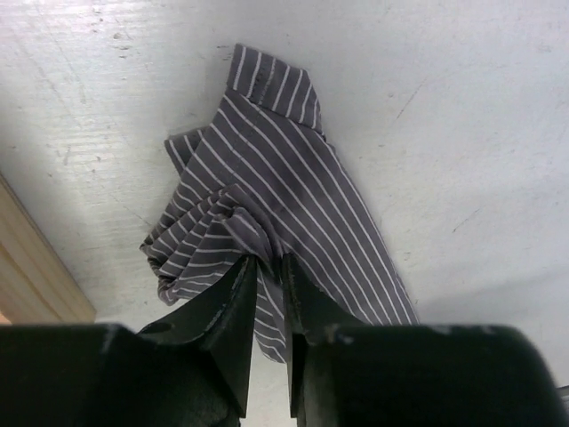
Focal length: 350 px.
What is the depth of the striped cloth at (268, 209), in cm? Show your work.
Real span ≈ 11.6 cm
Endpoints: (149, 263), (347, 174)
Span in pixels = √((347 - 149)² + (263 - 174)²) = 217 px
Depth = focal length · real span / span in pixels = 350 · 11.6 / 217 = 18.7 cm
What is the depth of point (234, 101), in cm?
15.0
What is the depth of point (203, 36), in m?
0.14
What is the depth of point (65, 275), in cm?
18.2
